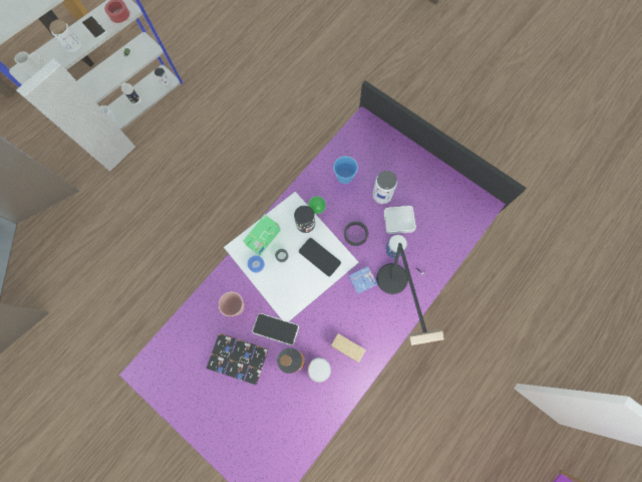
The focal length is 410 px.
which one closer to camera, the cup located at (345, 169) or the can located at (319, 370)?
can
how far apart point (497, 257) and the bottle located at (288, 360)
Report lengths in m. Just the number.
1.70
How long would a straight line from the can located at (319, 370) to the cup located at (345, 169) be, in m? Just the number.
0.77
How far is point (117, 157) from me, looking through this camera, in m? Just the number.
2.59
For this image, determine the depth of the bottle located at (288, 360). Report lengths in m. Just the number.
1.16
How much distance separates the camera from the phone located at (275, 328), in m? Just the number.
1.47
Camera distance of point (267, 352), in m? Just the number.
1.45
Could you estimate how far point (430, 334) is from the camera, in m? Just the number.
1.13
